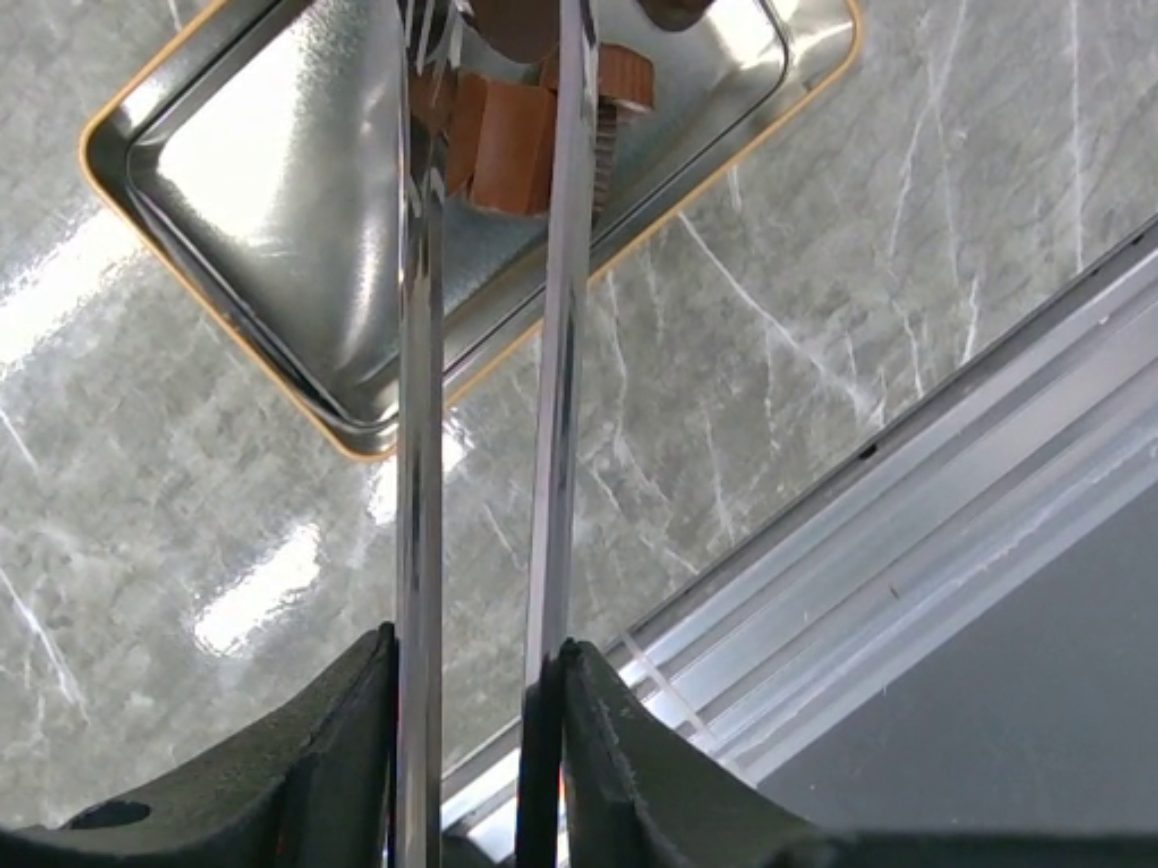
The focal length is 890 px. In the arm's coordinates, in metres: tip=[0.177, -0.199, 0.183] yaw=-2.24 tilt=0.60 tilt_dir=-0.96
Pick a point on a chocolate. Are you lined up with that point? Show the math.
Chocolate: pixel (504, 152)
Where the gripper would land if lowered straight down: (411, 448)
Error right in the picture ≈ 0.029 m
Error up in the picture ≈ 0.094 m
Picture right, in the arm's axes = (cos(yaw), sin(yaw)) = (cos(-2.24), sin(-2.24)) = (-0.620, -0.784)
Picture up, in the arm's axes = (-sin(yaw), cos(yaw)) = (0.784, -0.620)
Move = error right · picture right + error up · picture up = 0.029 · (-0.620, -0.784) + 0.094 · (0.784, -0.620) = (0.056, -0.081) m
New position = tip + move = (0.177, -0.199) + (0.056, -0.081) = (0.233, -0.280) m
Length of the move = √(0.056² + (-0.081)²) = 0.098 m
Lined up (within 0.02 m)? 0.098 ≥ 0.02, so no
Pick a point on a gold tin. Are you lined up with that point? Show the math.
Gold tin: pixel (205, 216)
Where the gripper would land if lowered straight down: (411, 448)
Error right in the picture ≈ -0.062 m
Error up in the picture ≈ 0.076 m
Picture right, in the arm's axes = (cos(yaw), sin(yaw)) = (cos(-2.24), sin(-2.24)) = (-0.620, -0.784)
Picture up, in the arm's axes = (-sin(yaw), cos(yaw)) = (0.784, -0.620)
Move = error right · picture right + error up · picture up = -0.062 · (-0.620, -0.784) + 0.076 · (0.784, -0.620) = (0.098, 0.001) m
New position = tip + move = (0.177, -0.199) + (0.098, 0.001) = (0.275, -0.198) m
Length of the move = √(0.098² + 0.001²) = 0.098 m
Lined up (within 0.02 m)? 0.098 ≥ 0.02, so no
